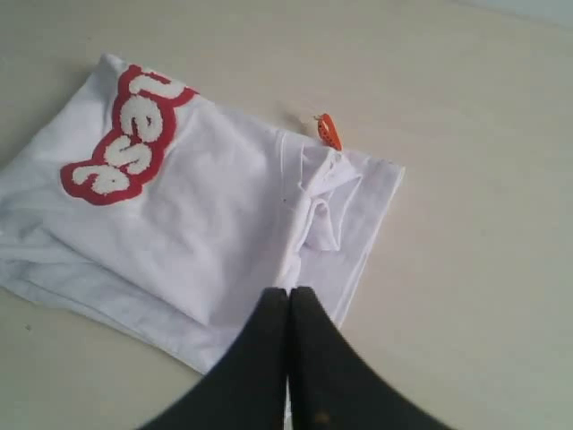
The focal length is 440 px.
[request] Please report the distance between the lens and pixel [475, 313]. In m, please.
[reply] ~0.324 m
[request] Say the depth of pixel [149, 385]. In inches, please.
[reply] ~12.2 in
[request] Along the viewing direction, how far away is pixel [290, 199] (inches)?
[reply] ~12.7 in
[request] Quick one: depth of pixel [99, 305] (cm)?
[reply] ~33.5 cm
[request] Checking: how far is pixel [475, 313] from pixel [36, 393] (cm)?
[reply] ~31.9 cm
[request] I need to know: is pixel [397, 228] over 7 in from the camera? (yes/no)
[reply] Yes
